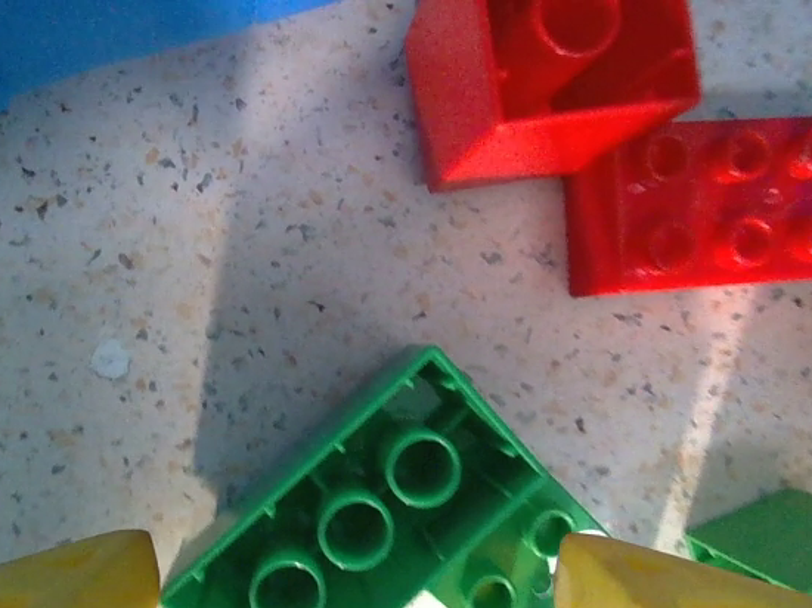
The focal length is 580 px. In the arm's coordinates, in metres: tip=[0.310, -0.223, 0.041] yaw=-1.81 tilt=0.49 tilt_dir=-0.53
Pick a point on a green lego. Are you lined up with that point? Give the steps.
Green lego: pixel (768, 539)
Where the gripper would land: (348, 549)
Offset right in the image ≈ 0.090 m
Offset up in the image ≈ -0.005 m
Image right, in the arm's axes = (cos(yaw), sin(yaw)) = (cos(-1.81), sin(-1.81)) = (-0.237, -0.972)
Image up, in the arm's axes = (-sin(yaw), cos(yaw)) = (0.972, -0.237)
Move = offset right × image right + offset up × image up = 0.090 × (-0.237, -0.972) + (-0.005) × (0.972, -0.237) = (-0.026, -0.086) m
New position = tip + move = (0.310, -0.223) + (-0.026, -0.086) = (0.284, -0.309) m
Distance to move = √((-0.026)² + (-0.086)²) = 0.090 m
Lined up (within 0.02 m)? 0.090 ≥ 0.02, so no
